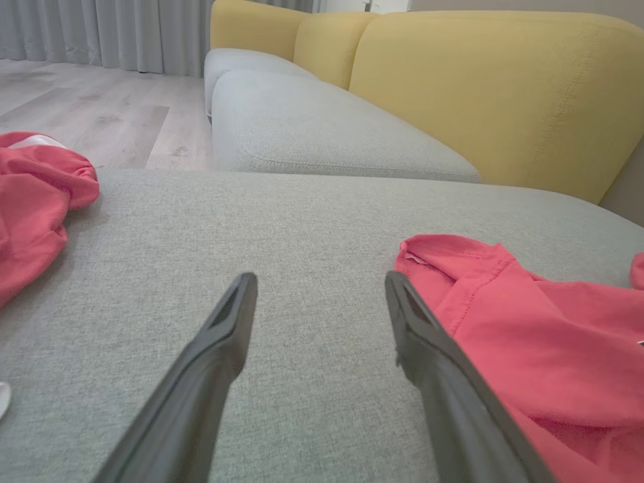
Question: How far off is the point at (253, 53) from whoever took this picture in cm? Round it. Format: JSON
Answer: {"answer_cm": 210}

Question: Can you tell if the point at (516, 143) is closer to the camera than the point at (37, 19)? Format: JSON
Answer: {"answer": true}

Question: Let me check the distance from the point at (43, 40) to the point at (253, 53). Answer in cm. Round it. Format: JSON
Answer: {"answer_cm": 214}

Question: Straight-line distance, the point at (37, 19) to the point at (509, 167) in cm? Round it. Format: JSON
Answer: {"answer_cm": 382}

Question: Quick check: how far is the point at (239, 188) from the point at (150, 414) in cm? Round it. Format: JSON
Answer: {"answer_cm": 29}

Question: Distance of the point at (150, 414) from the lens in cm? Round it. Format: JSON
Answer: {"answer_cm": 6}

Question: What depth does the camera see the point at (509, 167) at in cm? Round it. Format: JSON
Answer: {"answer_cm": 75}

